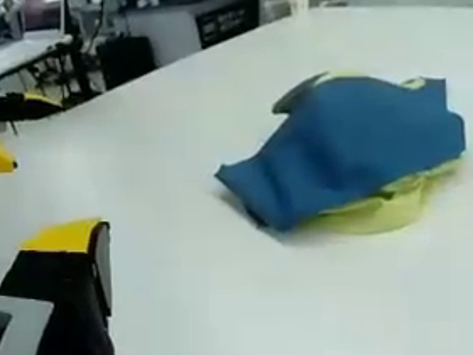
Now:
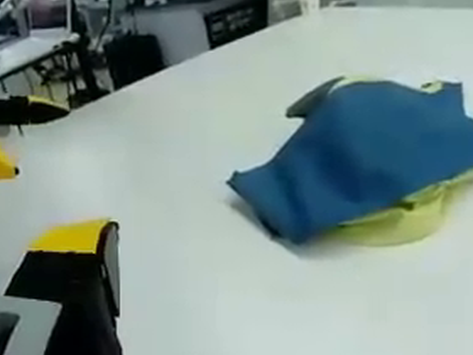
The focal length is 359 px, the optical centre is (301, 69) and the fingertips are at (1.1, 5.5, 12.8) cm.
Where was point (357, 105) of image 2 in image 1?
[339, 100]
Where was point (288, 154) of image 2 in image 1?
[272, 148]
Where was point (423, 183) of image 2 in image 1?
[401, 173]
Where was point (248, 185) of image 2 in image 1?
[235, 177]
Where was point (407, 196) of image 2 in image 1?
[386, 186]
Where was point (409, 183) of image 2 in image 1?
[388, 174]
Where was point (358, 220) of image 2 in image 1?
[338, 209]
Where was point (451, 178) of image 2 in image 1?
[430, 169]
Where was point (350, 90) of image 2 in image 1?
[331, 85]
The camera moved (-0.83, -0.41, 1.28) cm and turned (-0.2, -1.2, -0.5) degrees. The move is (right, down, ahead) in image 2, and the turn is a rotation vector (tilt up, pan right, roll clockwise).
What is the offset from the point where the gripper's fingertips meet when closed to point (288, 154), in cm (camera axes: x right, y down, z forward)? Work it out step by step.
In image 1: (272, 148)
Lens distortion: small
Corrected for the turn = (272, 148) rotated by (0.2, 1.2, 0.5) degrees = (279, 146)
Disparity in x = 279 - 288 = -9 px, too small to triangulate
Estimated depth ~ 31.1 cm
Right of the camera ~ -1.2 cm
Down from the camera ~ 7.5 cm
From the fingertips = (right, down, depth) - fingertips = (-1.2, 7.5, 31.1) - (1.1, 5.5, 12.8) = (-2.3, 2.0, 18.3) cm
If I closed now, would that point be between the fingertips? no
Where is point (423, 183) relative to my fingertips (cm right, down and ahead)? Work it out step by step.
In image 1: (401, 173)
Lens distortion: too large to triangulate
Estimated depth ~ 25.6 cm
Right of the camera ~ 9.4 cm
Down from the camera ~ 8.8 cm
From the fingertips = (right, down, depth) - fingertips = (9.4, 8.8, 25.6) - (1.1, 5.5, 12.8) = (8.3, 3.3, 12.8) cm
If I closed now, would that point be between the fingertips? no
